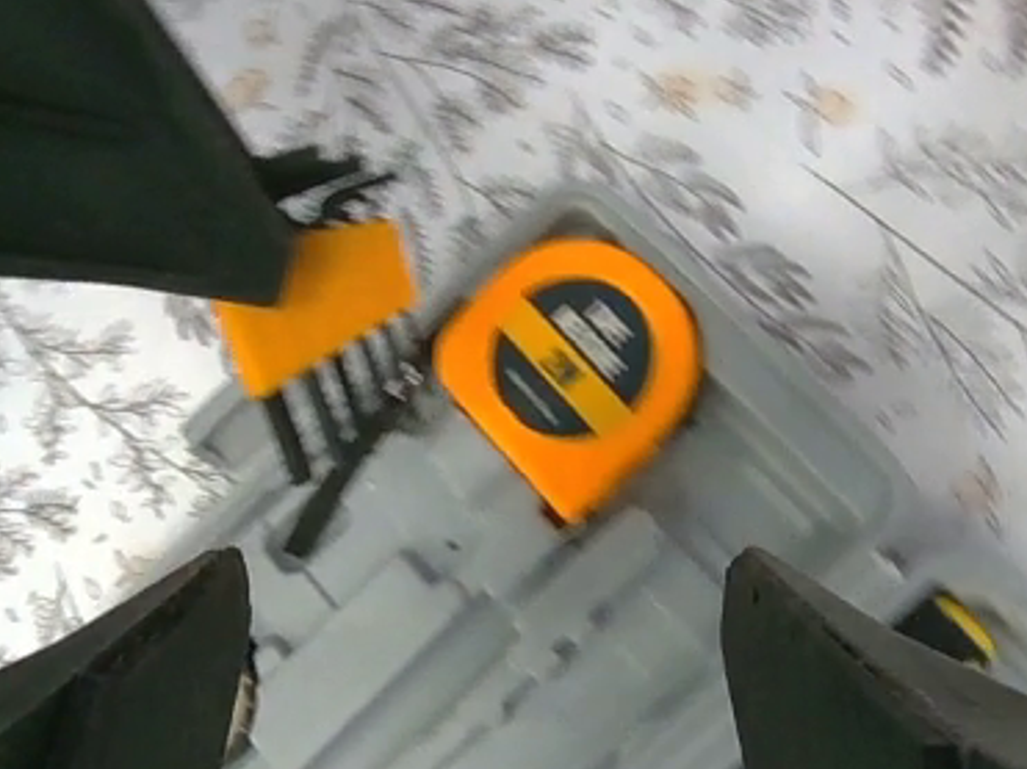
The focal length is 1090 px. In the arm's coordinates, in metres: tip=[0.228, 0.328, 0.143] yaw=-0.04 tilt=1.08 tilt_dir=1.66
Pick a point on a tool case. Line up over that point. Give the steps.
Tool case: pixel (491, 734)
Spot straight below the gripper: (599, 610)
Offset right in the image ≈ -0.027 m
Offset up in the image ≈ -0.030 m
Image right, in the arm's axes = (cos(yaw), sin(yaw)) = (cos(-0.04), sin(-0.04)) = (0.999, -0.040)
Image up, in the arm's axes = (-sin(yaw), cos(yaw)) = (0.040, 0.999)
Move = offset right * image right + offset up * image up = -0.027 * (0.999, -0.040) + (-0.030) * (0.040, 0.999) = (-0.028, -0.029) m
Target = tip + move = (0.228, 0.328) + (-0.028, -0.029) = (0.200, 0.299) m
Length of the move = sqrt((-0.028)^2 + (-0.029)^2) = 0.040 m
Lined up to begin with (within 0.02 m)? 0.040 >= 0.02, so no
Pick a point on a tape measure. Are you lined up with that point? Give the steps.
Tape measure: pixel (571, 360)
Spot straight below the gripper: (599, 610)
Offset right in the image ≈ -0.004 m
Offset up in the image ≈ 0.060 m
Image right, in the arm's axes = (cos(yaw), sin(yaw)) = (cos(-0.04), sin(-0.04)) = (0.999, -0.040)
Image up, in the arm's axes = (-sin(yaw), cos(yaw)) = (0.040, 0.999)
Move = offset right * image right + offset up * image up = -0.004 * (0.999, -0.040) + 0.060 * (0.040, 0.999) = (-0.002, 0.060) m
Target = tip + move = (0.228, 0.328) + (-0.002, 0.060) = (0.226, 0.388) m
Length of the move = sqrt((-0.002)^2 + 0.060^2) = 0.060 m
Lined up (within 0.02 m)? 0.060 >= 0.02, so no
